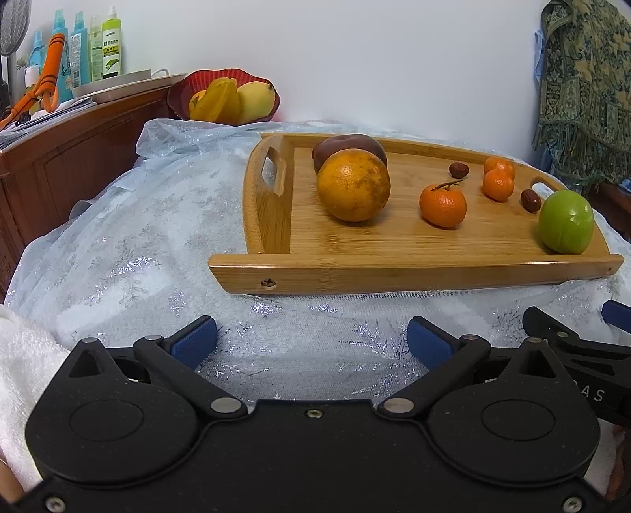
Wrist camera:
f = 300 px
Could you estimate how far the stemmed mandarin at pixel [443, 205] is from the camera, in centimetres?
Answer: 21.2 centimetres
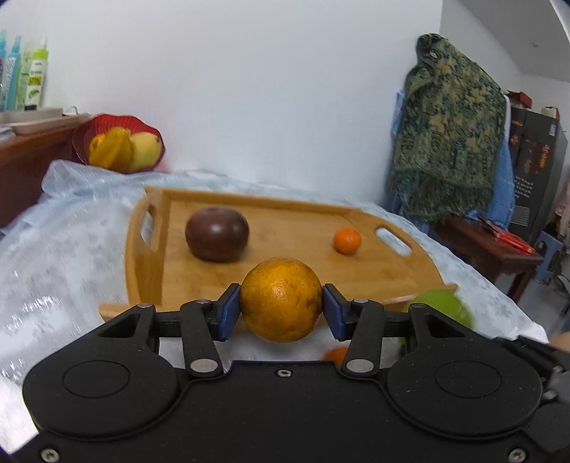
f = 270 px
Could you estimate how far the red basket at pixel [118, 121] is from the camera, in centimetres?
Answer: 52.2 centimetres
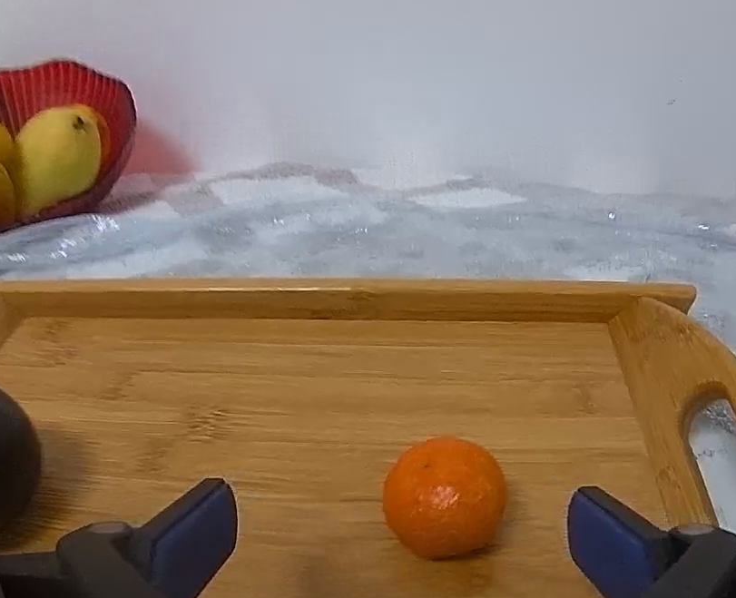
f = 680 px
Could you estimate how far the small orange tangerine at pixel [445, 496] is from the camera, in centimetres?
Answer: 18.5 centimetres
